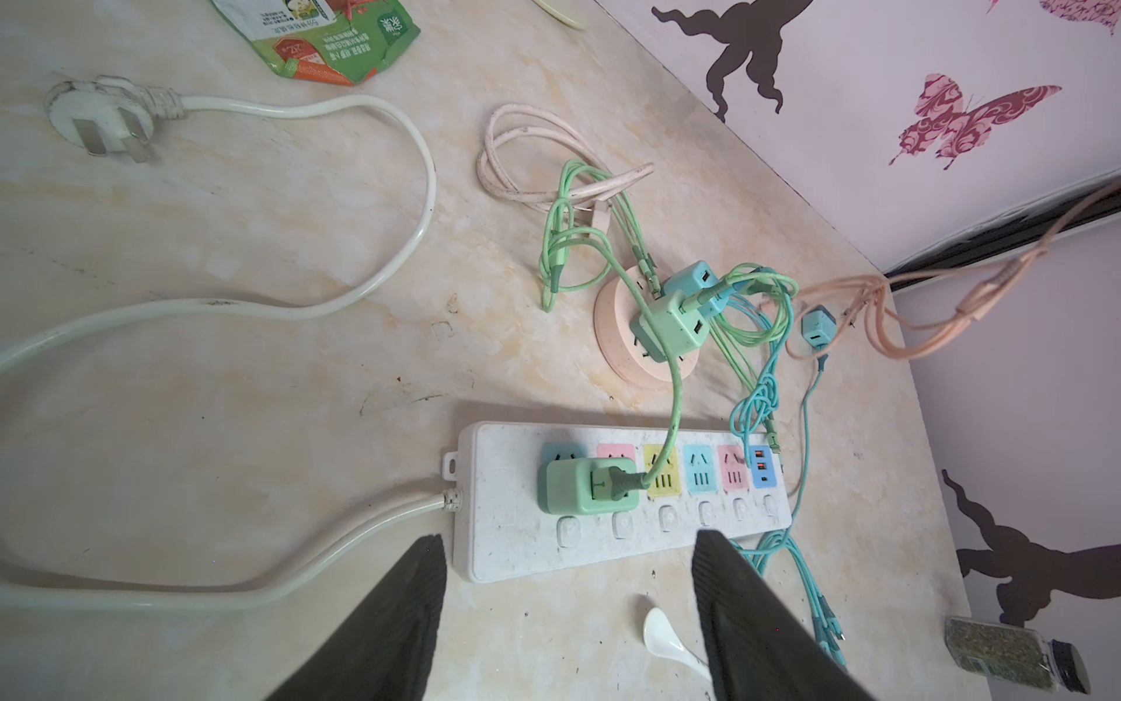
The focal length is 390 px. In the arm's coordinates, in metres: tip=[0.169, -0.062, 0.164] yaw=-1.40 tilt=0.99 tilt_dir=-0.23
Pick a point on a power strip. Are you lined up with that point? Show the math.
Power strip: pixel (497, 546)
Going straight down, the gripper lands at: (417, 537)
Offset right in the picture ≈ 0.036 m
Offset up in the picture ≈ -0.004 m
Picture right, in the arm's axes = (cos(yaw), sin(yaw)) = (cos(-1.40), sin(-1.40)) = (0.170, -0.985)
Picture up, in the arm's axes = (-sin(yaw), cos(yaw)) = (0.985, 0.170)
Move = offset right × picture right + offset up × picture up = 0.036 × (0.170, -0.985) + (-0.004) × (0.985, 0.170) = (0.002, -0.036) m
New position = tip + move = (0.169, -0.062) + (0.002, -0.036) = (0.171, -0.098) m
Length of the move = √(0.002² + (-0.036)²) = 0.036 m
Lined up (within 0.02 m)? 0.036 ≥ 0.02, so no
